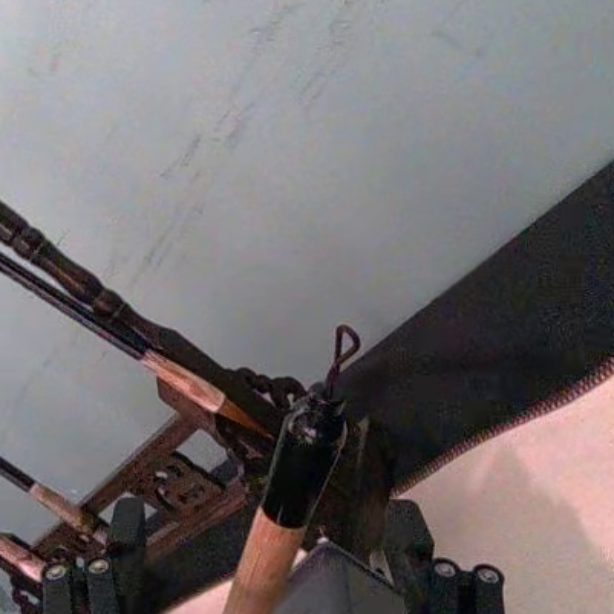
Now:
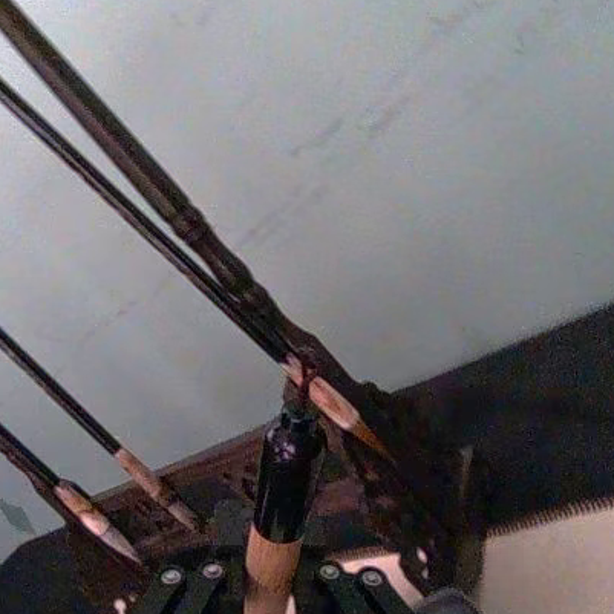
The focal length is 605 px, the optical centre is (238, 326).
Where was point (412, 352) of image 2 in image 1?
[322, 346]
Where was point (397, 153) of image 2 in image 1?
[256, 158]
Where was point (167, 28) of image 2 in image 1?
[23, 81]
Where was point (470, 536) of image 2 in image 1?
[370, 499]
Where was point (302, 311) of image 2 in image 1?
[212, 326]
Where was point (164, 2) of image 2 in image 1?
[15, 57]
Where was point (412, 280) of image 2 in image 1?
[303, 276]
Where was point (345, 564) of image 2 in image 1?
hidden
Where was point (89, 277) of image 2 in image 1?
[9, 333]
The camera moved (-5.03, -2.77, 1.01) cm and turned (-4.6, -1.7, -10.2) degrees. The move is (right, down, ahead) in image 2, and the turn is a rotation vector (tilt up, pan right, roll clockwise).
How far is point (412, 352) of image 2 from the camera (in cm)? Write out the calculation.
Match in image 1: (322, 346)
Lens distortion: small
With the camera's turn undone = (322, 346) rotated by (4.6, 1.7, 10.2) degrees = (340, 314)
Shift in x = 340 - 412 = -72 px
Pixels from centre = 340 - 238 = 102 px
Depth = (focal length × move right - pixels from centre × move ahead) / shift = (605 × (-5.03) - 102 × 1.01) / (-72) = (-3043.15 - 103.02) / (-72) = -3146.17 / (-72) = 43.7 cm
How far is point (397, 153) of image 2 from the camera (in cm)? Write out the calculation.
Match in image 1: (256, 158)
Lens distortion: small
With the camera's turn undone = (256, 158) rotated by (4.6, 1.7, 10.2) degrees = (309, 112)
Shift in x = 309 - 397 = -88 px
Pixels from centre = 309 - 238 = 71 px
Depth = (focal length × move right - pixels from centre × move ahead) / shift = (605 × (-5.03) - 71 × 1.01) / (-88) = (-3043.15 - 71.71) / (-88) = -3114.86 / (-88) = 35.4 cm
